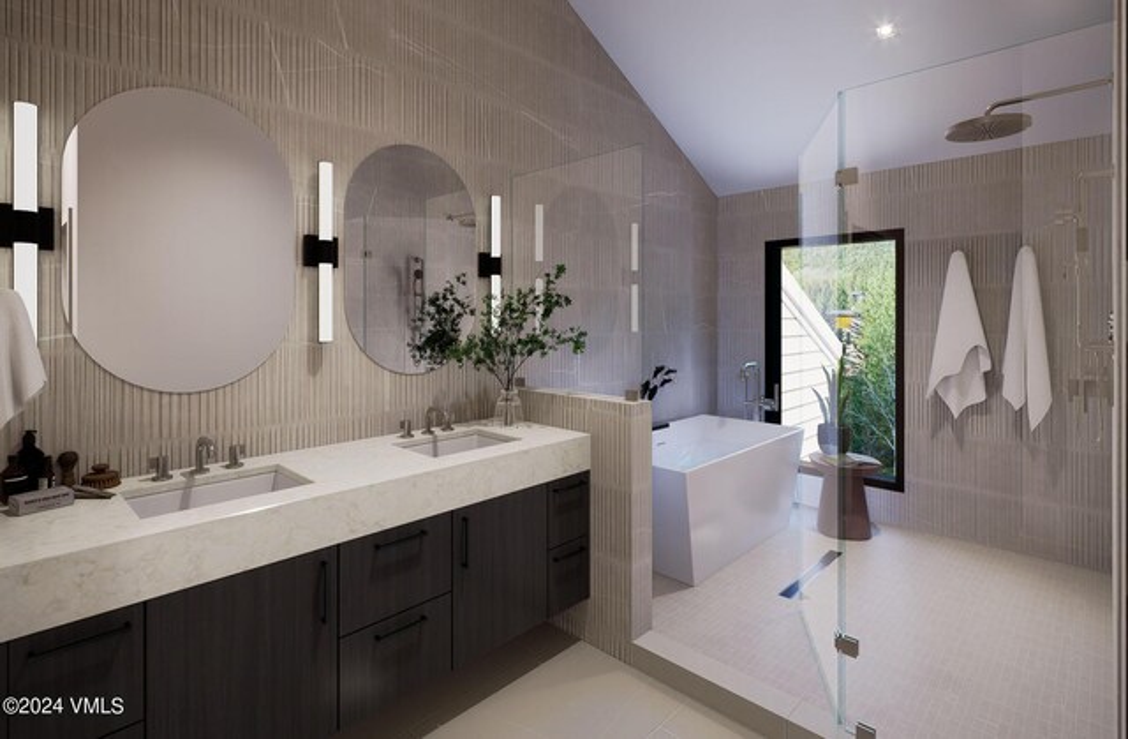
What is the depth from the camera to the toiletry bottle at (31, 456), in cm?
170.3
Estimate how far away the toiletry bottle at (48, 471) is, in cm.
172.6
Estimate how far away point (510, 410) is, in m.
2.85
